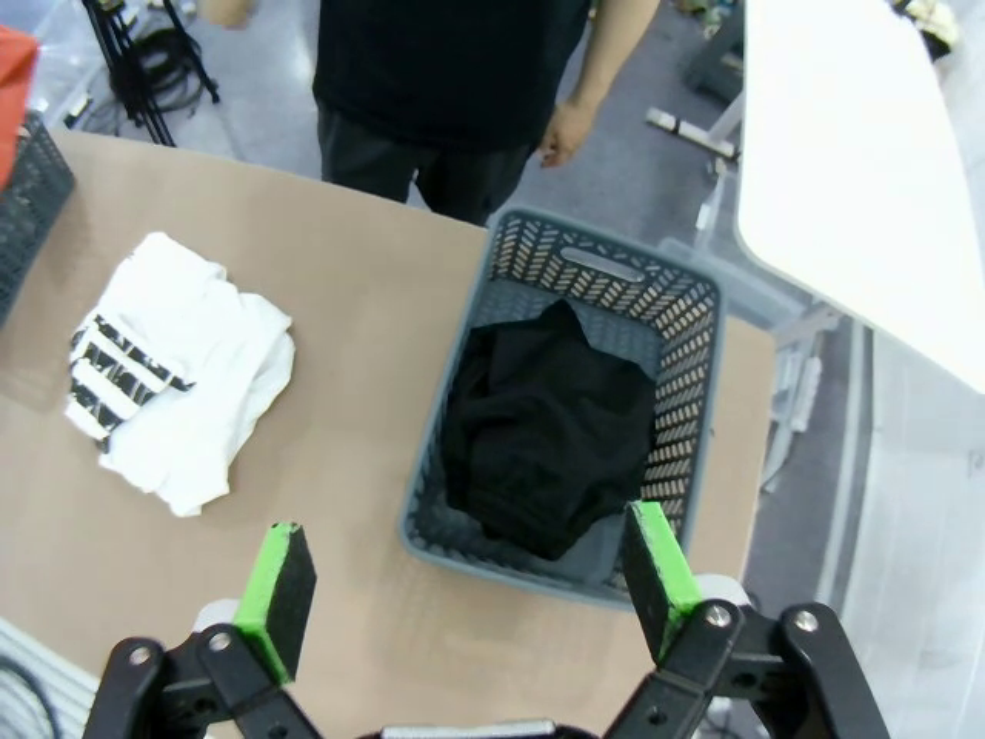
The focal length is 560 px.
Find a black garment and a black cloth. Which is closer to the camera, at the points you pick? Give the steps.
Black garment: pixel (464, 185), depth ~ 88.4 cm
Black cloth: pixel (548, 414), depth ~ 40.5 cm
Comparison: 40.5 < 88.4
Closer: black cloth
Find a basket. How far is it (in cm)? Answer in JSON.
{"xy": [648, 308], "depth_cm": 55.7}
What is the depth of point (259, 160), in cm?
153.3
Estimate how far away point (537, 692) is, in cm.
48.3
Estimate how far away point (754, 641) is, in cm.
8.7
